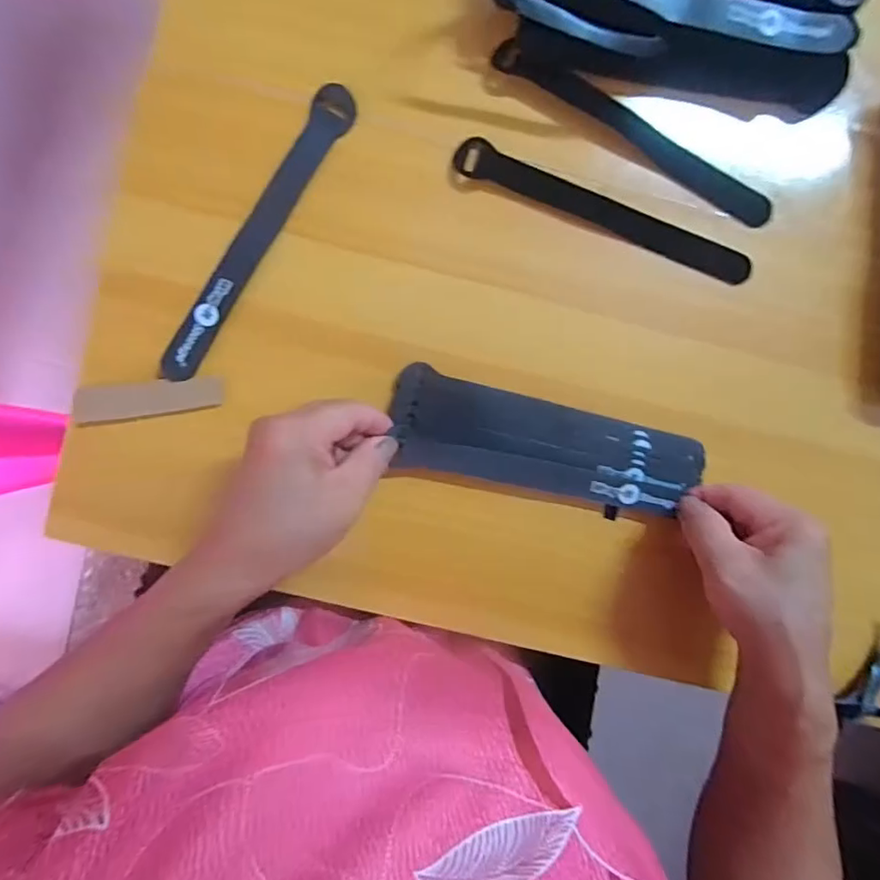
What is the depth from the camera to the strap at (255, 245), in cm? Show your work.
Edges: (346, 88), (174, 381)
Real size across the line of sight ~ 20.3 cm
Size in pixels = sqrt((346 - 174)**2 + (381 - 88)**2) = 340 px
Focal length ~ 560 px
Depth = focal length * real size / size in pixels = 560 * 20.3 / 340 = 33.4 cm
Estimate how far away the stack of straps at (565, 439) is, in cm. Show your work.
Edges: (387, 407), (699, 484)
Real size across the line of sight ~ 20.3 cm
Size in pixels = sqrt((699 - 387)**2 + (484 - 407)**2) = 321 px
Depth = focal length * real size / size in pixels = 560 * 20.3 / 321 = 35.4 cm
